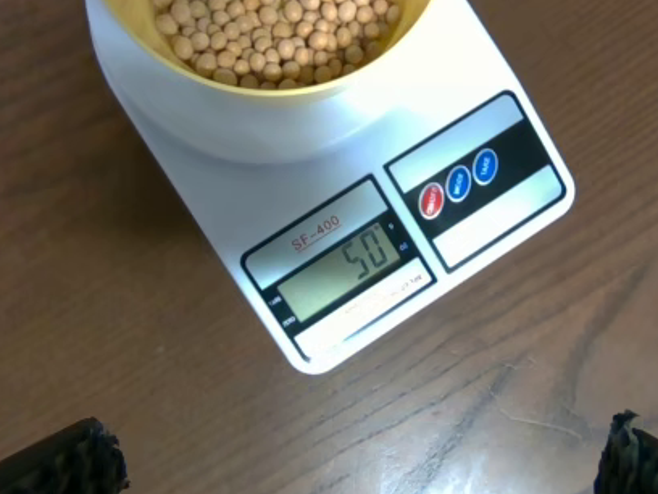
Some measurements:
The sideways and vertical offset from the gripper's axis to the blue button near (486, 160) is 0.054 m right and 0.015 m up.
The sideways and vertical offset from the gripper's axis to the pale yellow bowl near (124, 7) is 0.075 m left and 0.075 m up.
The distance from the fingertips to the scale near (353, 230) is 0.139 m.
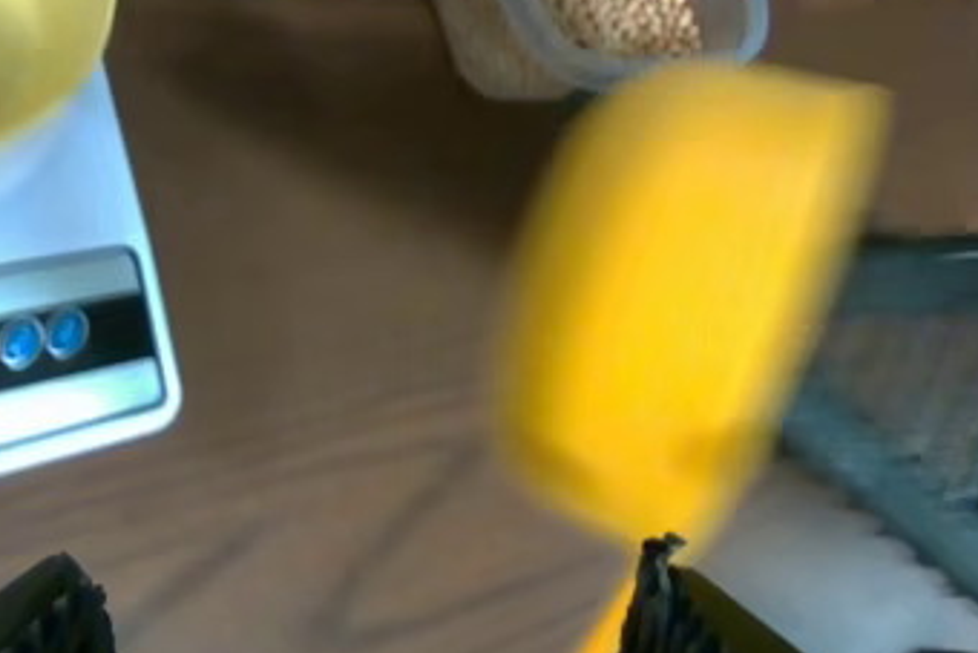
The sideways and vertical offset from the gripper's axis to the yellow scoop near (697, 208) is 0.038 m right and 0.034 m up.
